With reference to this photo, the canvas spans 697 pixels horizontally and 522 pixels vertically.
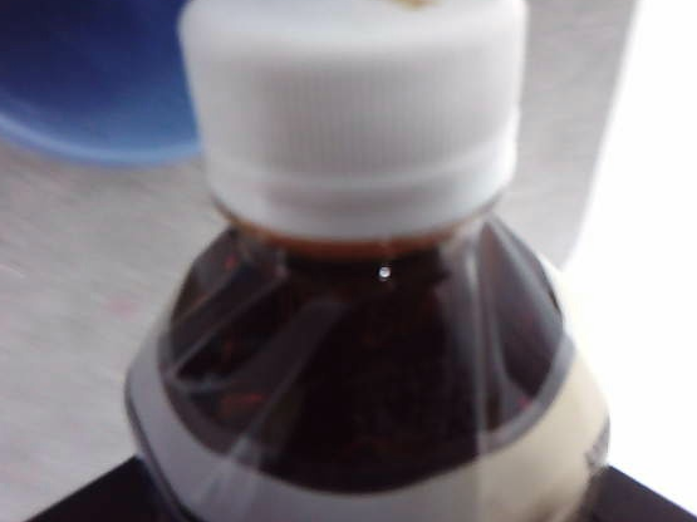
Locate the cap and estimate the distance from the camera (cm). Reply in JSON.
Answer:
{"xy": [354, 87], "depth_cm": 17.8}

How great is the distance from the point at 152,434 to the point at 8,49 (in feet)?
0.238

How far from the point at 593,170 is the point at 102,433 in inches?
23.95

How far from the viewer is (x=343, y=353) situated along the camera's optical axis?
0.417ft

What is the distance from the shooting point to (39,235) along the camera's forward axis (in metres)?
0.217

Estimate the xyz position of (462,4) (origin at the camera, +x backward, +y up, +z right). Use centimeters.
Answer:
(-29.0, 13.2, 5.9)

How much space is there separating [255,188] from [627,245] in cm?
67.1

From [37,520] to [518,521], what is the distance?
0.242 ft

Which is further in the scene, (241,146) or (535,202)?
(535,202)

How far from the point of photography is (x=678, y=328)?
732 millimetres

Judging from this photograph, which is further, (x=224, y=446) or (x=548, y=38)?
(x=548, y=38)

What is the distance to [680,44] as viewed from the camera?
0.536 m

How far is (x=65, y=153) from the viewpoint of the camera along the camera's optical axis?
0.085 metres

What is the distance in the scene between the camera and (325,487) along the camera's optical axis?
73mm

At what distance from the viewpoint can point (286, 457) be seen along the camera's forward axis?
3.24 inches

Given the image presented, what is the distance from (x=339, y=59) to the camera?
164 millimetres

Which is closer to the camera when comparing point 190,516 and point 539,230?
point 190,516

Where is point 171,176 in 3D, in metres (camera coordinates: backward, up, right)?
(-0.234, 0.035, -0.072)
